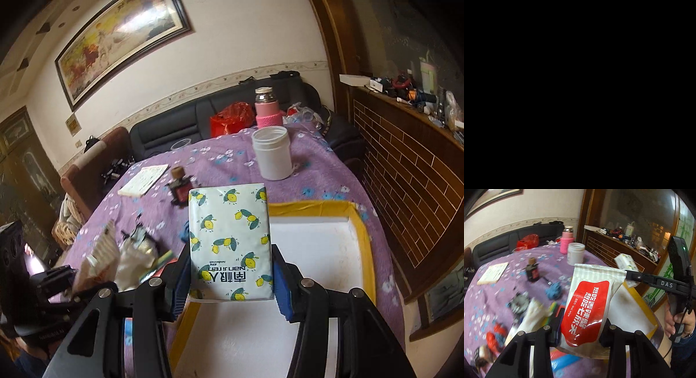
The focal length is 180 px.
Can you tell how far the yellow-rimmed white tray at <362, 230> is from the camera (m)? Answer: 0.202 m
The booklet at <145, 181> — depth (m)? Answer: 0.632 m
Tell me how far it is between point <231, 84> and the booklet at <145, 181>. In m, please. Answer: 1.299 m
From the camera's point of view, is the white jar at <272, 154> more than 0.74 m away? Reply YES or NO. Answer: NO
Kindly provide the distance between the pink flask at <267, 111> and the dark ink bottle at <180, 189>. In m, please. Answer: 0.305 m
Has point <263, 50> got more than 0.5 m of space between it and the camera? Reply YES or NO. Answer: YES
